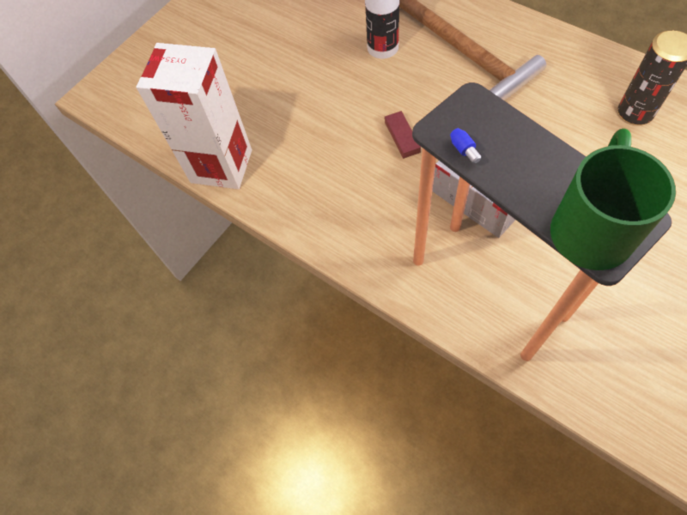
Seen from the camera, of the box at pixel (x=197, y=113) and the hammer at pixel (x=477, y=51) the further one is the hammer.
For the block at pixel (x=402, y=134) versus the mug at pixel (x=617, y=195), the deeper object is the block.
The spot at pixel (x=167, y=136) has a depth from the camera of 29.6 inches.
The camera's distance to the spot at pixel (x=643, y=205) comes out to 17.6 inches.
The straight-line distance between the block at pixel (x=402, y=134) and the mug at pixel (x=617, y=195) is 16.6 inches.
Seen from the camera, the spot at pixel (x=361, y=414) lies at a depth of 58.1 inches.
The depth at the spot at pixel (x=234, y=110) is 30.6 inches.
